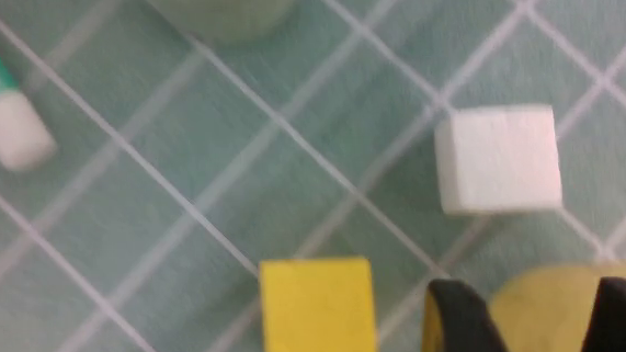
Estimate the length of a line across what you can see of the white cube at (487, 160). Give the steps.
Physical size ~ 4.5 cm
Edges: (436, 163), (557, 156)
Size in the image = sqrt((557 - 436)**2 + (163 - 156)**2) = 121 px
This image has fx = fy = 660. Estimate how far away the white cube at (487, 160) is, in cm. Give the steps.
Distance = focal length * physical size / size in the image = 660 * 4.5 / 121 = 24.5 cm
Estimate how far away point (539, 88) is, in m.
0.285
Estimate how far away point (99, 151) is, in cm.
28.5
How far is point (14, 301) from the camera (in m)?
0.275
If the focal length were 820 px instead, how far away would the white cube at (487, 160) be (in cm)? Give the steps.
Distance = focal length * physical size / size in the image = 820 * 4.5 / 121 = 30.5 cm
